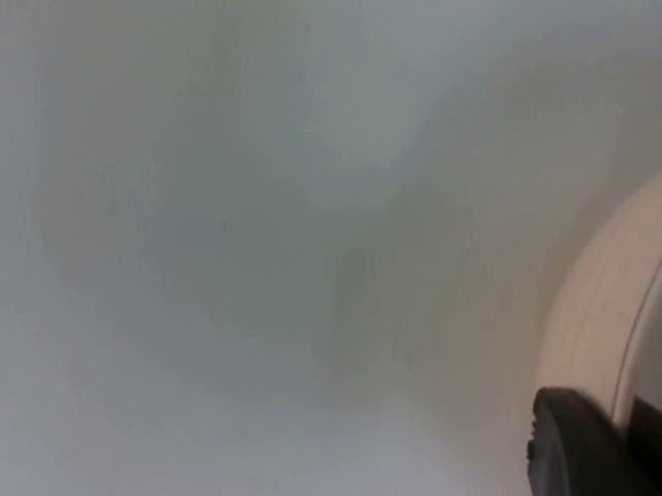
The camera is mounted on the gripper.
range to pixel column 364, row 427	17 centimeters.
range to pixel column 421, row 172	17 centimeters.
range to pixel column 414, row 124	17 centimeters.
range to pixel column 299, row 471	17 centimeters.
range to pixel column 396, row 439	17 centimeters.
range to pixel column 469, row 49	17 centimeters.
